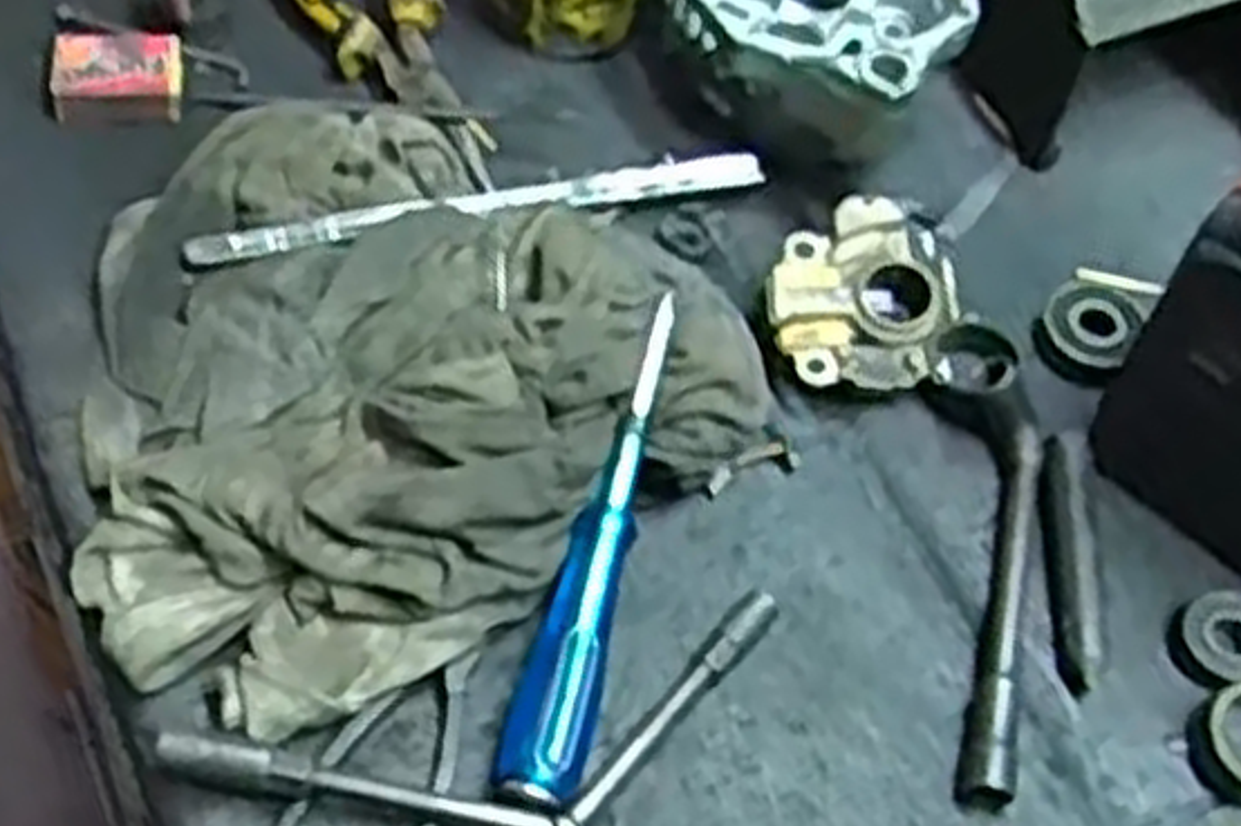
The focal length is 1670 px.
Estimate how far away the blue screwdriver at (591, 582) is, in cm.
58.0
